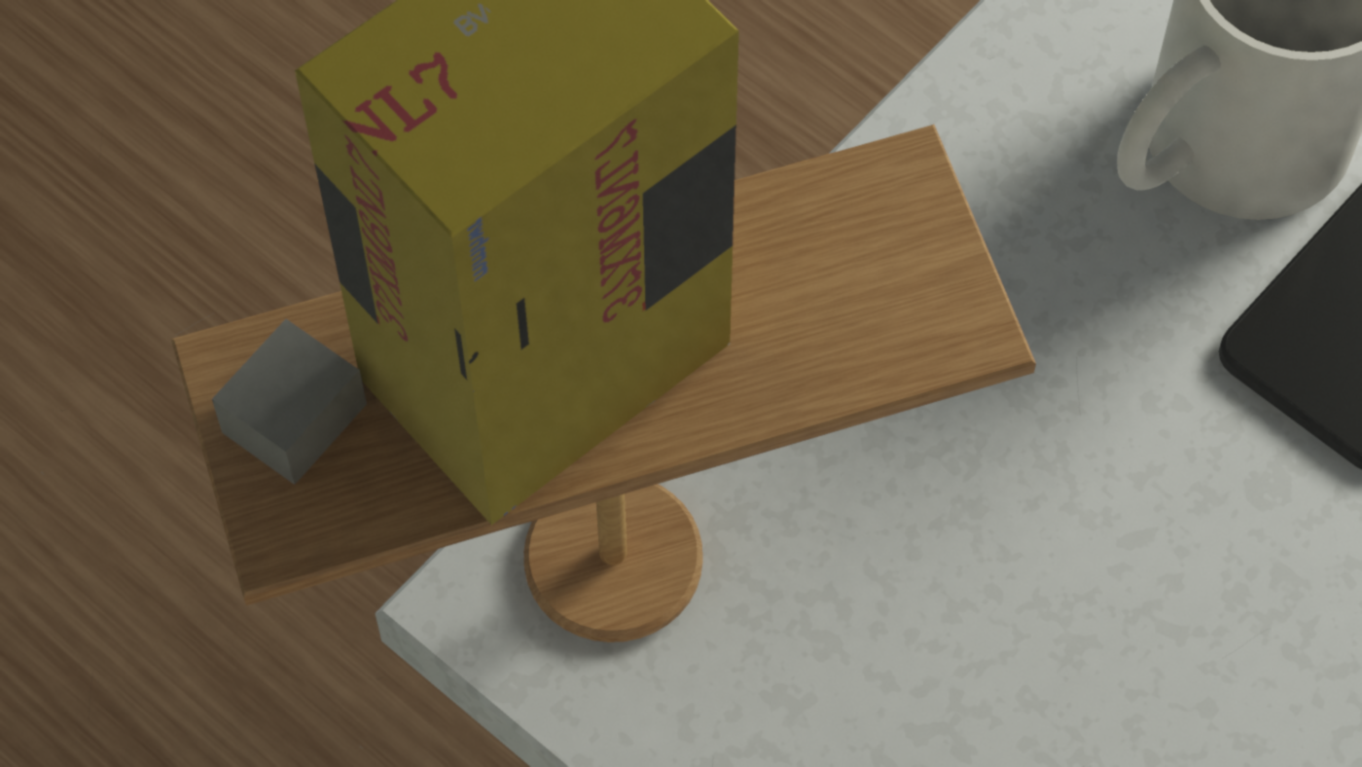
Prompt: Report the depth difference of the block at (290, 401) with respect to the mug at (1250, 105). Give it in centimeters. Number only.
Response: -17.3

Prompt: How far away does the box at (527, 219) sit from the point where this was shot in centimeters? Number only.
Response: 76.5

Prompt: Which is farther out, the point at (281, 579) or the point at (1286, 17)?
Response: point at (1286, 17)

